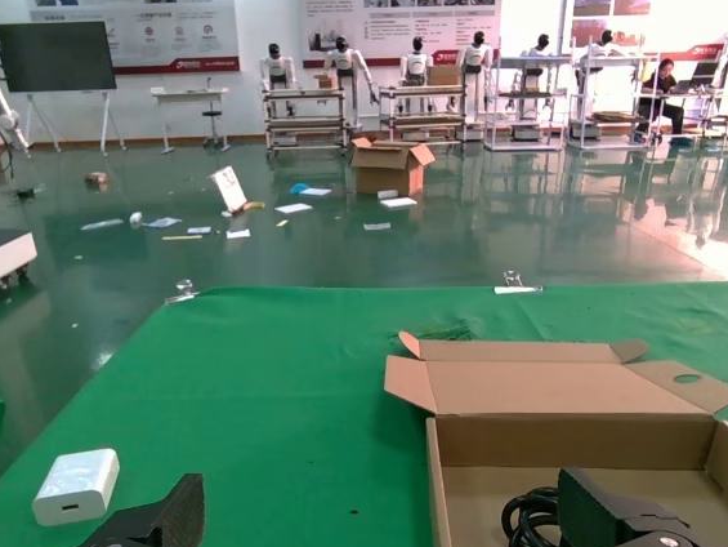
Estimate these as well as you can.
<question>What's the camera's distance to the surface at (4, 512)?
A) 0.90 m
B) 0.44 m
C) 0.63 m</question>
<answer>B)</answer>
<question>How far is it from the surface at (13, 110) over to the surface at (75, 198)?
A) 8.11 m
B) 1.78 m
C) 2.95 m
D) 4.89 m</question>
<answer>B)</answer>
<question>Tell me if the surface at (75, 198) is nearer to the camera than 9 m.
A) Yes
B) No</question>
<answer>A)</answer>
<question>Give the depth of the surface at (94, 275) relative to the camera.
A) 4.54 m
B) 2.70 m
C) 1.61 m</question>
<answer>B)</answer>
